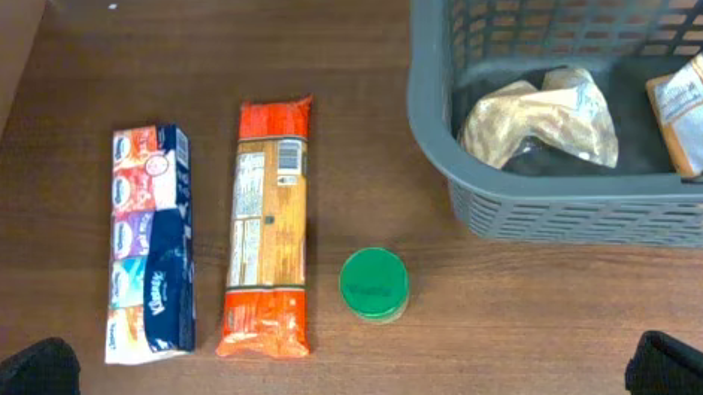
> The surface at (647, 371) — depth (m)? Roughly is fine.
Depth: 0.09 metres.
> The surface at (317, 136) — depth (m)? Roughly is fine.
Depth: 0.62 metres.
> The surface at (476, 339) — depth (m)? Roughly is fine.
Depth: 0.51 metres.
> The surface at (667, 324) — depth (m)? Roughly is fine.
Depth: 0.48 metres.
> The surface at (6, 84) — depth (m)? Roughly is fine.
Depth: 0.69 metres.
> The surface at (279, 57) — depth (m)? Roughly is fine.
Depth: 0.67 metres.
